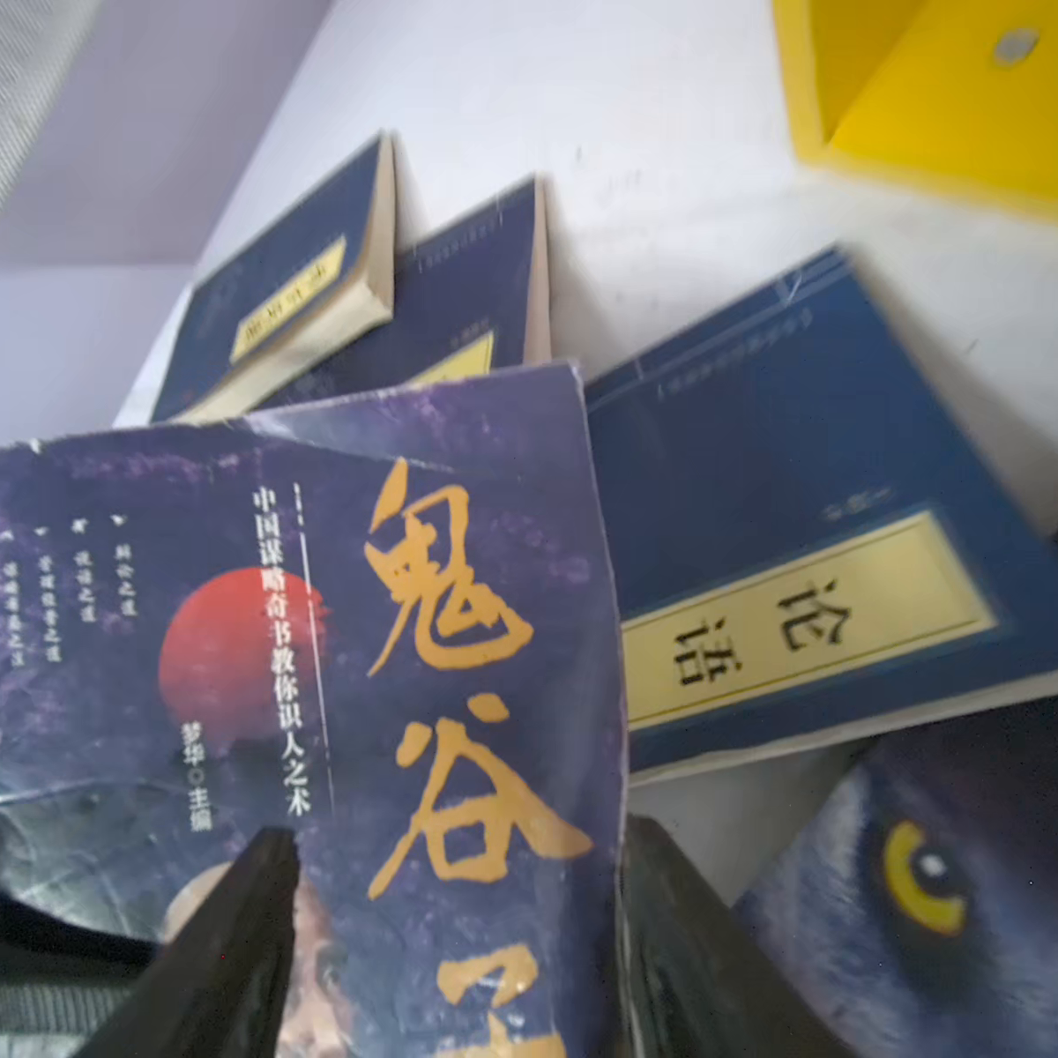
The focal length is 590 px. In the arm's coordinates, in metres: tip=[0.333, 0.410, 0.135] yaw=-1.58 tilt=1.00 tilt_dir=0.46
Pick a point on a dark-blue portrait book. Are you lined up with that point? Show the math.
Dark-blue portrait book: at (287, 619)
Going straight down, the gripper lands at: (513, 839)
Gap right in the picture ≈ -0.035 m
Gap up in the picture ≈ 0.039 m
Picture right, in the arm's axes = (cos(yaw), sin(yaw)) = (cos(-1.58), sin(-1.58)) = (-0.009, -1.000)
Picture up, in the arm's axes = (-sin(yaw), cos(yaw)) = (1.000, -0.009)
Move = gap right * picture right + gap up * picture up = -0.035 * (-0.009, -1.000) + 0.039 * (1.000, -0.009) = (0.039, 0.035) m
Target = tip + move = (0.333, 0.410) + (0.039, 0.035) = (0.372, 0.445) m
Length of the move = sqrt(0.039^2 + 0.035^2) = 0.052 m
Lined up (within 0.02 m)? 0.052 >= 0.02, so no
